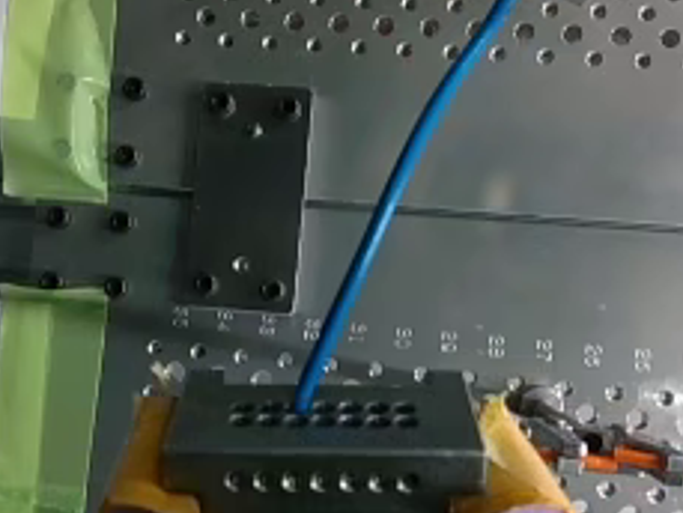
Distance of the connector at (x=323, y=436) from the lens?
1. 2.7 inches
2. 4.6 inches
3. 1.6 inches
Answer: 2
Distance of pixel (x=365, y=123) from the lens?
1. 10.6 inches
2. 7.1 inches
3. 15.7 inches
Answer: 3
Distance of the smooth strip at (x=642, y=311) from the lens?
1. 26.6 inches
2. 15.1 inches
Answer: 2
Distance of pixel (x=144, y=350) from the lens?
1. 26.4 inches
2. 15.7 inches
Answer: 2
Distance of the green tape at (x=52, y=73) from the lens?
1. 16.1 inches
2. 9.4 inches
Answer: 1
